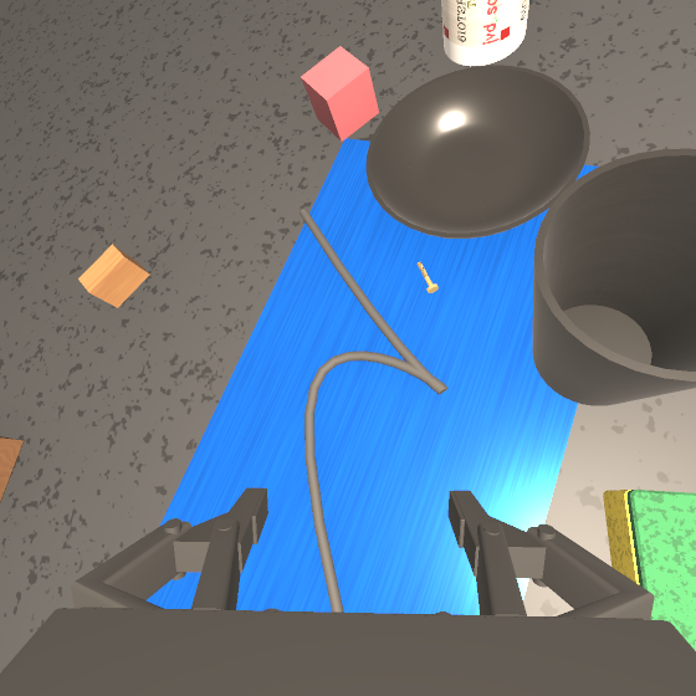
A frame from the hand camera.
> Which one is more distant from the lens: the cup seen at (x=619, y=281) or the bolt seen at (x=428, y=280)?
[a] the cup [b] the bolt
[b] the bolt
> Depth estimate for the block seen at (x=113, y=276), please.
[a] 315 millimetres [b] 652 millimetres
[a] 315 millimetres
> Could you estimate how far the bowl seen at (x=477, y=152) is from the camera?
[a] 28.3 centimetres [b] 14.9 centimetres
[a] 28.3 centimetres
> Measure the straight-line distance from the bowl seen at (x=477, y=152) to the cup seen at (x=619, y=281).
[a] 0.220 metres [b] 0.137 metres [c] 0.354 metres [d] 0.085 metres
[b] 0.137 metres
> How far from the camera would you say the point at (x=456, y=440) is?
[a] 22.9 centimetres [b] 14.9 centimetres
[a] 22.9 centimetres
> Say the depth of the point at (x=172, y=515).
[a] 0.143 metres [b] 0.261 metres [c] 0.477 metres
[b] 0.261 metres
